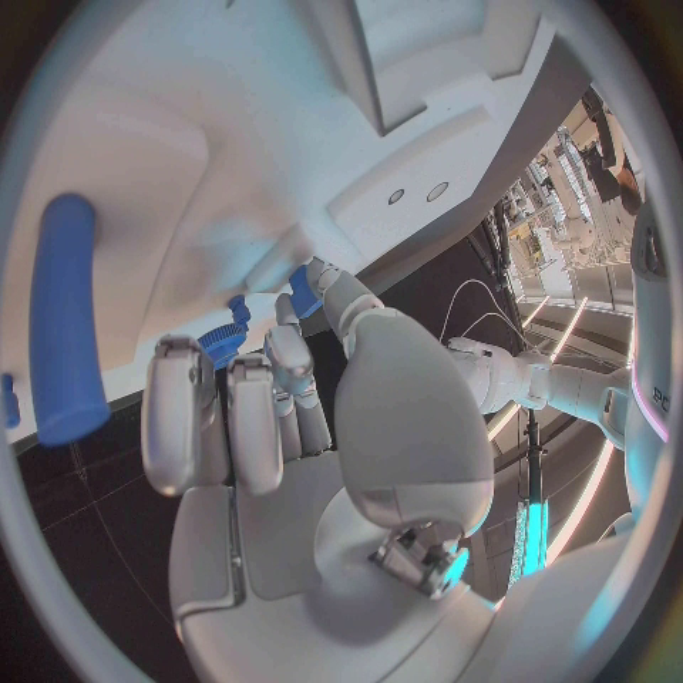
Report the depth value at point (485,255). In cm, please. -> about 51.2 cm
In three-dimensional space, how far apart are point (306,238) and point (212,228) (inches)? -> about 2.4 in
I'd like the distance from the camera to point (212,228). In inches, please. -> about 2.7 in
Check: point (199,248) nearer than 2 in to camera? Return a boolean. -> false
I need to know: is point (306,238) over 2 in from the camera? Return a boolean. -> true
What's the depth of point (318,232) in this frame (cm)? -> about 12.2 cm
